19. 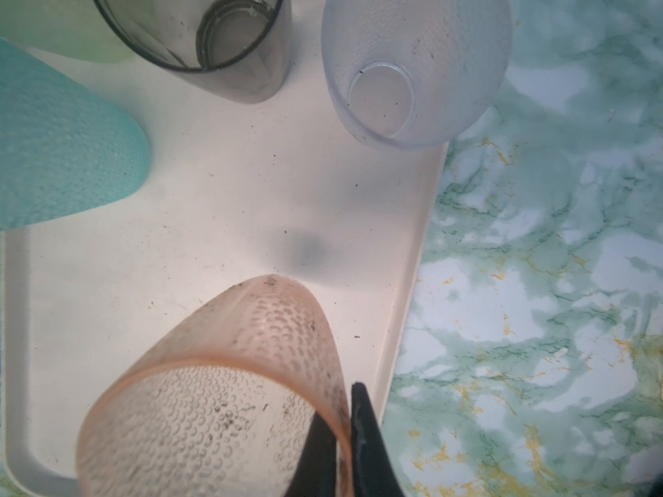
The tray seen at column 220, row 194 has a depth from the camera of 18.8cm.
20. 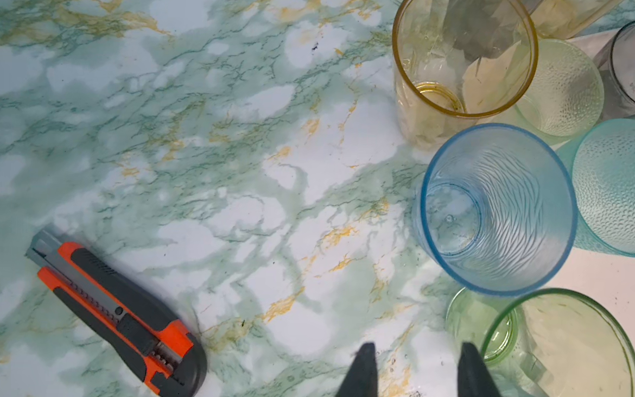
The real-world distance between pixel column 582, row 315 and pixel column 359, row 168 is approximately 20.2cm.
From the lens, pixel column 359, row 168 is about 32.3cm away.
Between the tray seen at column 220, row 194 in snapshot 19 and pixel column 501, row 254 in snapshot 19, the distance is 20.4cm.
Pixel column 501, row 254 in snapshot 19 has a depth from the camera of 20.3cm.
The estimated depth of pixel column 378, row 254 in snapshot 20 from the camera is 31.5cm.
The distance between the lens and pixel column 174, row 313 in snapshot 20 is 33.0cm.
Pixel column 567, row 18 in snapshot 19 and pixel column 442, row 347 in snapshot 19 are 22.8cm apart.
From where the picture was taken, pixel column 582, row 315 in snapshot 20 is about 16.5cm away.
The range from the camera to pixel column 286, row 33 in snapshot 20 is 34.5cm.
